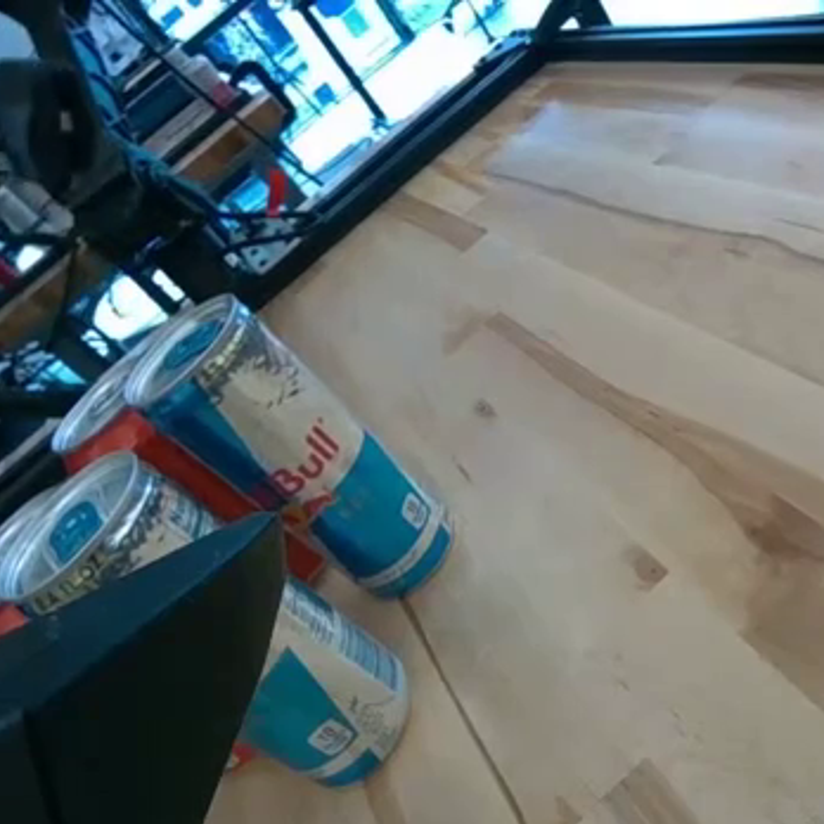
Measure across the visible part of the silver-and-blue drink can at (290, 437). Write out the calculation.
Physical size ≈ 14.4 cm
Endpoints: (159, 333), (444, 560)
Size in pixels = √((444 − 159)² + (560 − 333)²) = 364 px
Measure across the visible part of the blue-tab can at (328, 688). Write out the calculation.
Physical size ≈ 4.9 cm
Endpoints: (291, 765), (358, 629)
Size in pixels = √((358 − 291)² + (765 − 629)²) = 152 px
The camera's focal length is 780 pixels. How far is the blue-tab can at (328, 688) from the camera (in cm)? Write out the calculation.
Distance = focal length × physical size / size in pixels = 780 × 4.9 / 152 = 25.1 cm
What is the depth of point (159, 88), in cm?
204.6
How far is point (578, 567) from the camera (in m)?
0.291
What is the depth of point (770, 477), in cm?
27.0
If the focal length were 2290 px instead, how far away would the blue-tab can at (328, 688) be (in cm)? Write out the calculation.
Distance = focal length × physical size / size in pixels = 2290 × 4.9 / 152 = 73.8 cm
